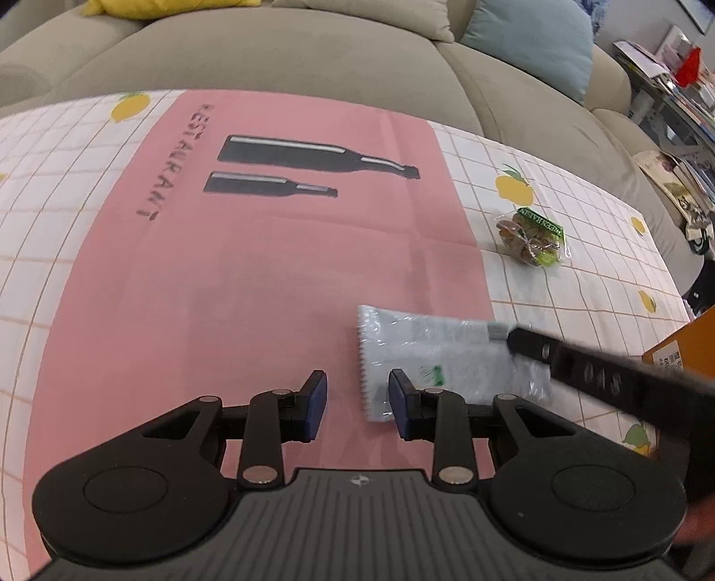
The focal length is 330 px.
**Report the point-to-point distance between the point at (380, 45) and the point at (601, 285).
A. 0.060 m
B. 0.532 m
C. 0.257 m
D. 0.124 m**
B

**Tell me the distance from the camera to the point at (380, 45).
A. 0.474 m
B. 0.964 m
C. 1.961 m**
A

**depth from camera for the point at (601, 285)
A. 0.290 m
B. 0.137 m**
A

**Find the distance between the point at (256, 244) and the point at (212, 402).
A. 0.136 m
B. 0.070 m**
A

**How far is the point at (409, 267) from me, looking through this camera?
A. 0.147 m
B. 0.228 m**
B

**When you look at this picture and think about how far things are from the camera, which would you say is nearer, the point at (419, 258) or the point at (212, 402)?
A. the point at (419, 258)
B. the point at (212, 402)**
B

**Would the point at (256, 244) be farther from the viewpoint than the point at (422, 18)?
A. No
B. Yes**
A

